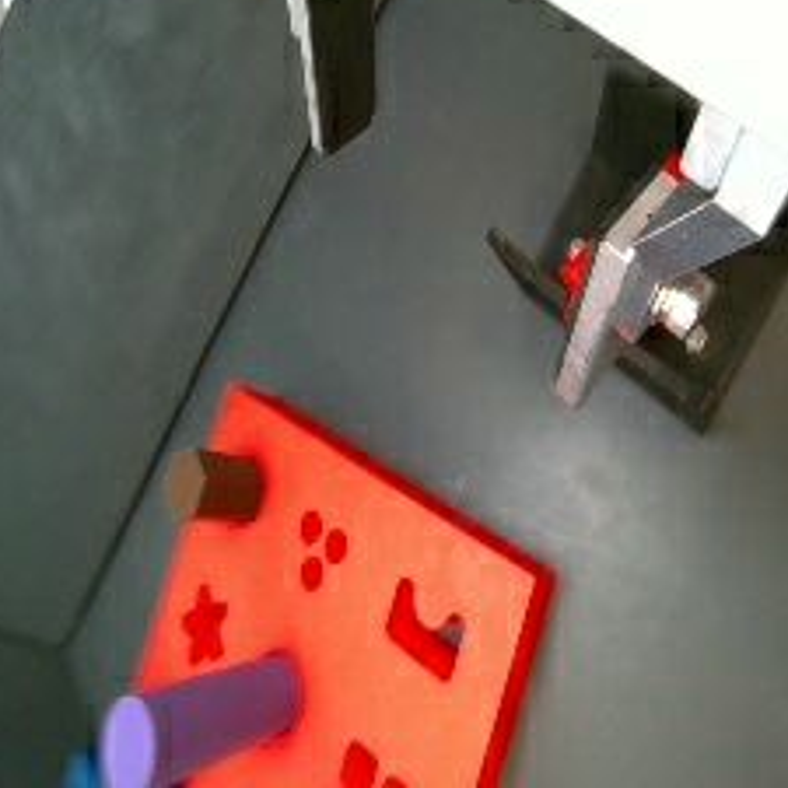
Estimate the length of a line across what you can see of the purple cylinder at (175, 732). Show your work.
Actual size ≈ 10.1 cm
Edge pixels: (101, 753), (297, 700)
Size in the image = √((297 - 101)² + (753 - 700)²) = 203 px
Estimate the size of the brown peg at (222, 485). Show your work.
Actual size ≈ 5.5 cm
Edge pixels: (166, 485), (260, 485)
Size in the image = 260 - 166 = 94 px
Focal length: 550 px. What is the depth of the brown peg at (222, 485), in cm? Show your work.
Depth = focal length · actual size / size in the image = 550 · 5.5 / 94 = 32.2 cm
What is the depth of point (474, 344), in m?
0.359
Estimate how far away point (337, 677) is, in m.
0.307
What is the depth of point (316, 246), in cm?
43.2
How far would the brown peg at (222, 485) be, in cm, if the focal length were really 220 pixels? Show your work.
Depth = focal length · actual size / size in the image = 220 · 5.5 / 94 = 12.9 cm
